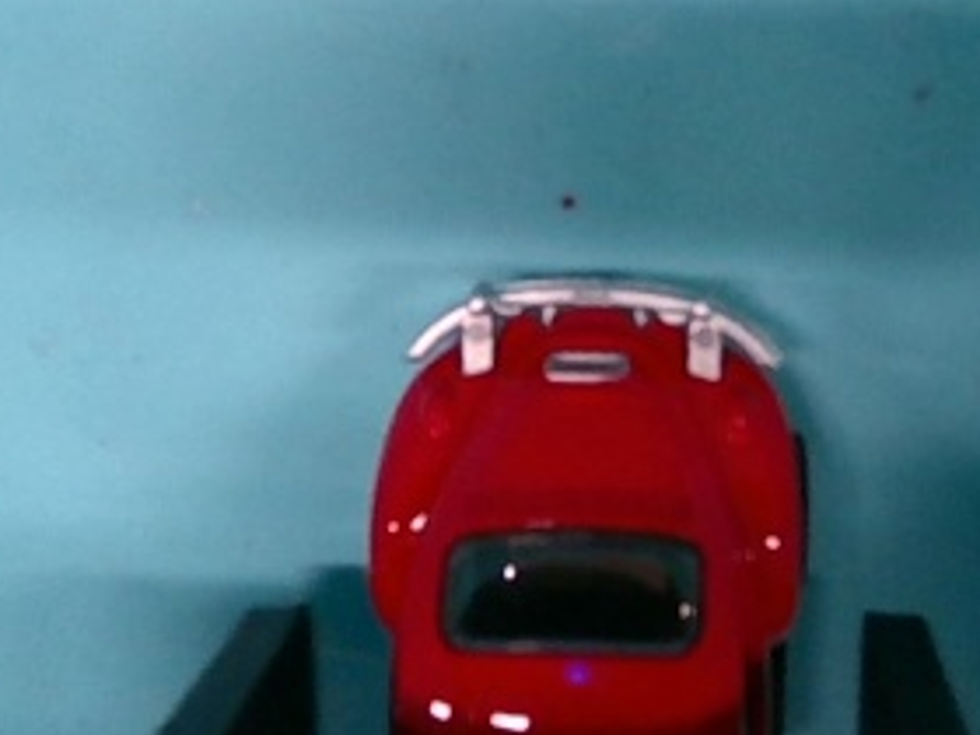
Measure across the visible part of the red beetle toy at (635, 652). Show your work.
Physical span ≈ 3.9 cm
Edges: (390, 652), (785, 652)
Apparent span = 785 - 390 = 395 px
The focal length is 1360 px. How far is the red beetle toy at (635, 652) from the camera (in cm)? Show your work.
Depth = focal length * physical span / apparent span = 1360 * 3.9 / 395 = 13.4 cm
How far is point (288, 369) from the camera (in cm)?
15.7
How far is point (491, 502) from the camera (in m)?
0.130
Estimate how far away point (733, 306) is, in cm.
15.6
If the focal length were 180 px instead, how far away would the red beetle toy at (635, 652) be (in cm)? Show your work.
Depth = focal length * physical span / apparent span = 180 * 3.9 / 395 = 1.8 cm
